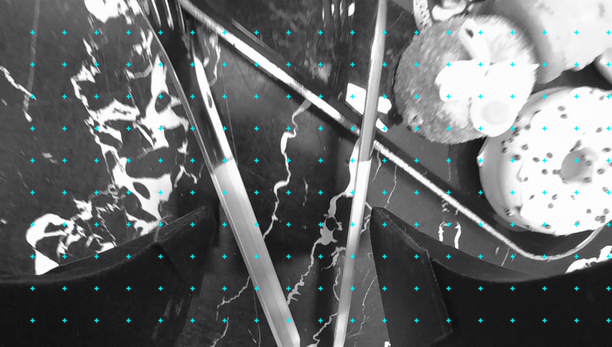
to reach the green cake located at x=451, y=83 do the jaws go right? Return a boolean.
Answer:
true
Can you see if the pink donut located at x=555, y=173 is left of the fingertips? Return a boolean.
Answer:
false
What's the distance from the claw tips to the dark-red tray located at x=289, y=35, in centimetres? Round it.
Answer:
8cm
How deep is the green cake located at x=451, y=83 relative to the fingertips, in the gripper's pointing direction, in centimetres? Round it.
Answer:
2cm
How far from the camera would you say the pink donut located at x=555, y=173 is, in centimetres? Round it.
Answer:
13cm
